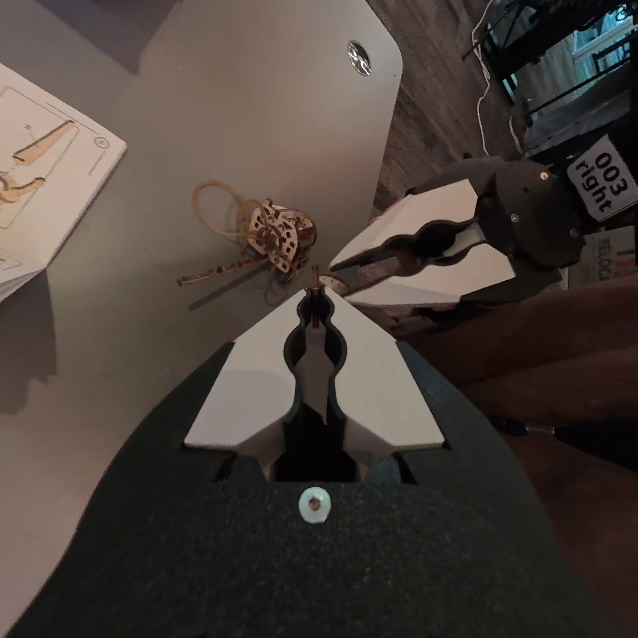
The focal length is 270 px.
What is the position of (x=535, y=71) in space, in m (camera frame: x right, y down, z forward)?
(2.112, -2.414, 2.616)

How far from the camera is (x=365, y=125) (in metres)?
0.298

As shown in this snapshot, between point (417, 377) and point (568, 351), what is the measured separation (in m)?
0.194

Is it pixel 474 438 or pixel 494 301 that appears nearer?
pixel 474 438

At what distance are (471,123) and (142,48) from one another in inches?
91.57

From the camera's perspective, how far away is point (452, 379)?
0.248 meters

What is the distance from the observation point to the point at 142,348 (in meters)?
0.169

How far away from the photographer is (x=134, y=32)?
0.575 ft

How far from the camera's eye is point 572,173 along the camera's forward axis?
162mm

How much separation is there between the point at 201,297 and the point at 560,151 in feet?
7.773

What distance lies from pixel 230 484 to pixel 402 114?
1.779 metres

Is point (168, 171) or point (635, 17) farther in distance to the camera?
point (635, 17)

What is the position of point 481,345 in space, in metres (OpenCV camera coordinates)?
(0.142, 0.023, 0.233)

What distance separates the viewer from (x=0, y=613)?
130 mm

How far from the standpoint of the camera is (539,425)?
193 mm

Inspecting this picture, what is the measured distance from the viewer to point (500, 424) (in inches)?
8.11

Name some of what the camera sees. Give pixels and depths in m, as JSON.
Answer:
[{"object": "thin wooden plate", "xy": [315, 303], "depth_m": 0.134}, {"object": "grey table", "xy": [241, 121], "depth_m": 0.215}, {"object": "slim notched rod", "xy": [221, 271], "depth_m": 0.169}, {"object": "partly built wooden model", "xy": [281, 238], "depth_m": 0.191}]

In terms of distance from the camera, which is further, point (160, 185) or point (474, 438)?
point (160, 185)
